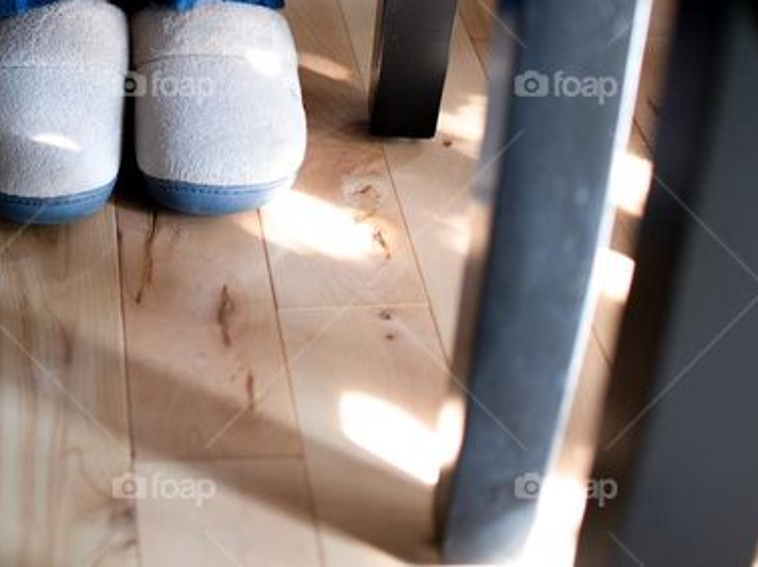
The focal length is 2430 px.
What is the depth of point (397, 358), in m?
1.383
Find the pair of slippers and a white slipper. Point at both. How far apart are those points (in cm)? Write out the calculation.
Pair of slippers: pixel (87, 89), depth ≈ 145.9 cm
White slipper: pixel (41, 111), depth ≈ 144.6 cm
Offset across the image ≈ 3.0 cm
Depth offset = 145.9 − 144.6 = 1.3 cm
Straight-line distance = √(offset across the image² + depth offset²) = √(3.0² + 1.3²) = 3.3 cm
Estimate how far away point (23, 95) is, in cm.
145.3
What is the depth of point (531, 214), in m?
1.132
